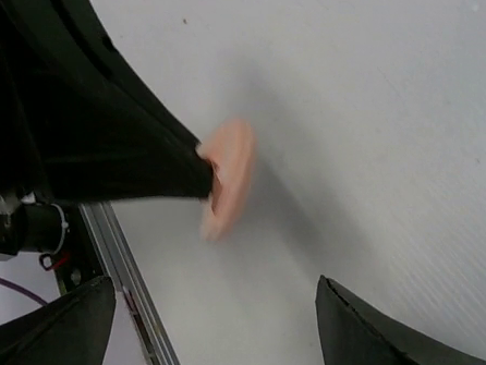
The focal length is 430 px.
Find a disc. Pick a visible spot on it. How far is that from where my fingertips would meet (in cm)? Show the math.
Where the fingertips would meet: pixel (215, 286), depth ≈ 14.9 cm
Disc: pixel (230, 173), depth ≈ 17.2 cm
Forward = object depth - fingertip depth = 17.2 - 14.9 = 2.3 cm
Right of the fingertips ≈ 0.5 cm
Down from the fingertips ≈ -4.3 cm
Total distance = √(forward² + right² + down²) = √(2.3² + 0.5² + (-4.3)²) = 4.9 cm
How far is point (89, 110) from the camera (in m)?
0.181
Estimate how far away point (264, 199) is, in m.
0.344
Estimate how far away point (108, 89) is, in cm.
17.7
